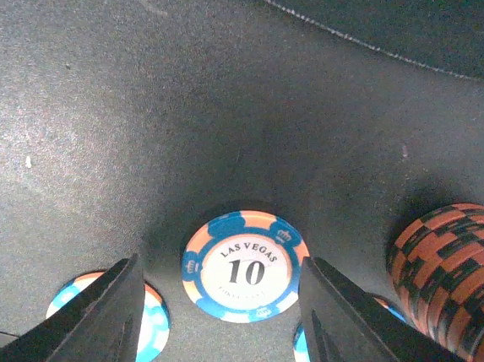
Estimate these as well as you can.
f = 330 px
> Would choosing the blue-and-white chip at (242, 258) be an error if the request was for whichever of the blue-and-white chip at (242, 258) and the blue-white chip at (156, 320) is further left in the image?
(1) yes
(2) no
(1) yes
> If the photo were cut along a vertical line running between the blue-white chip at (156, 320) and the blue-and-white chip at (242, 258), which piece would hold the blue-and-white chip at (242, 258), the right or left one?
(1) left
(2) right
(2) right
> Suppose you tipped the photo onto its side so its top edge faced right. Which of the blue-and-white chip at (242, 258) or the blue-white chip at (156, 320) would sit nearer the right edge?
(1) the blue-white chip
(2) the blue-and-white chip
(2) the blue-and-white chip
